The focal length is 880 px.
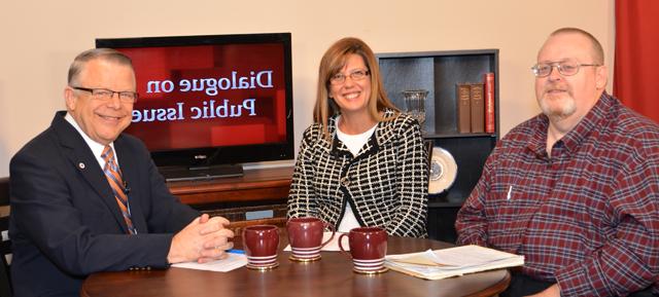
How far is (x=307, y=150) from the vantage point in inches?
134

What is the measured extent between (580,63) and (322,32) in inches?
79.3

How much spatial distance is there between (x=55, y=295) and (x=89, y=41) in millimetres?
2016

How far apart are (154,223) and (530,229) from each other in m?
1.20

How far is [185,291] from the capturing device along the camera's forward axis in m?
2.08

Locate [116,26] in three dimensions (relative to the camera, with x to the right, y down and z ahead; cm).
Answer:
(-103, -60, 427)

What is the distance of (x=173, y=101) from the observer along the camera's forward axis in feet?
13.6

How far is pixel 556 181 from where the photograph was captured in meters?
2.69

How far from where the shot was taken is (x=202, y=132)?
13.8 ft

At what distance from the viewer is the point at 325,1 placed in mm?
4586

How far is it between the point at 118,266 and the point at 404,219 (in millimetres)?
1144

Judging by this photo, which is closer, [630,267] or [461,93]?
[630,267]

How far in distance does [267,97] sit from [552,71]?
5.84 feet

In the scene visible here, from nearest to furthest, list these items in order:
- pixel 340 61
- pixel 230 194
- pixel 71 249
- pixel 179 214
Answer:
pixel 71 249 < pixel 179 214 < pixel 340 61 < pixel 230 194

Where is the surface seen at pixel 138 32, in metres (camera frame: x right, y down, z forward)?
(-0.94, -0.57, 4.31)

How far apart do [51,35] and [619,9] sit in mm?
3038

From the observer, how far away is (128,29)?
4.29 metres

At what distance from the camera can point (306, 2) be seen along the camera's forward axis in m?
4.55

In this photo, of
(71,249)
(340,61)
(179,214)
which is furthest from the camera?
(340,61)

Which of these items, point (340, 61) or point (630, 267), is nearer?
point (630, 267)

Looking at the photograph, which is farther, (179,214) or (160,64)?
(160,64)

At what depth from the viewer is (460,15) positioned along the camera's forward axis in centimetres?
482

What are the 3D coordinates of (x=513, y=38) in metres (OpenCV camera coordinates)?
(1.02, -0.61, 4.89)
